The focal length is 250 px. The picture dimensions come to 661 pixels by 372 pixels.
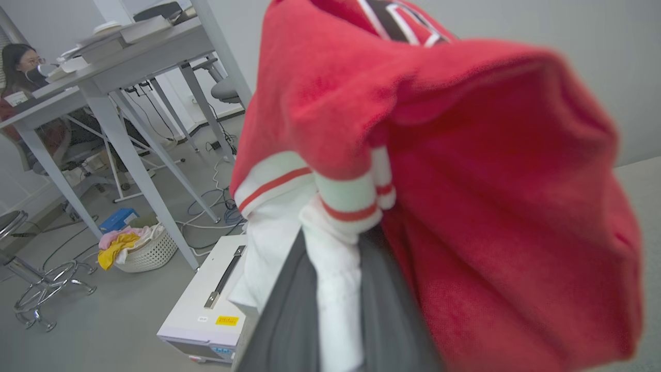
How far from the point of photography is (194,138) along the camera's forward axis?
8.838 feet

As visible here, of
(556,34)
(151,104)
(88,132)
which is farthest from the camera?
(151,104)

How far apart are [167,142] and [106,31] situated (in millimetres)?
2244

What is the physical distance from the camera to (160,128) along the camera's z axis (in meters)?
2.45

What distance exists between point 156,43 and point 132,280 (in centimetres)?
108.3

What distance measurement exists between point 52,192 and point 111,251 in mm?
1843

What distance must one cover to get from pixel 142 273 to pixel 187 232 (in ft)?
0.84

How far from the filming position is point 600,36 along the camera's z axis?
42.1 cm

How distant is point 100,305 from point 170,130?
1902 millimetres

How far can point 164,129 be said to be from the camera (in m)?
2.49

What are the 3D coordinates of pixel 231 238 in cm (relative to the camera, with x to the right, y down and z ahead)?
(-33.2, 20.5, 84.4)

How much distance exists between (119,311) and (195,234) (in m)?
0.41

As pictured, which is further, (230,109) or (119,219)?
(230,109)

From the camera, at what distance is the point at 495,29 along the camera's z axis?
1.404ft

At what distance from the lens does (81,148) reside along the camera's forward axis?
176.5 centimetres

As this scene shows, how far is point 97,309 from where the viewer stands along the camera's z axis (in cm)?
103.3

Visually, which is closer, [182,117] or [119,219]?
[119,219]

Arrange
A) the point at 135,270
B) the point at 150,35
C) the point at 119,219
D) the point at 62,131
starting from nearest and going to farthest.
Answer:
1. the point at 150,35
2. the point at 135,270
3. the point at 119,219
4. the point at 62,131

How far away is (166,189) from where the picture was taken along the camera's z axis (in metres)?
1.83

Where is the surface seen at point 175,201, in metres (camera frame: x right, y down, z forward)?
(-1.000, 0.157, 1.621)

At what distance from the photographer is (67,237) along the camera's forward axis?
169.2 cm

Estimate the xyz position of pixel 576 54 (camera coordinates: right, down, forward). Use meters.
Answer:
(0.454, -0.227, 0.441)

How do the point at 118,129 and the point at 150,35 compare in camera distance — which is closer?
the point at 150,35
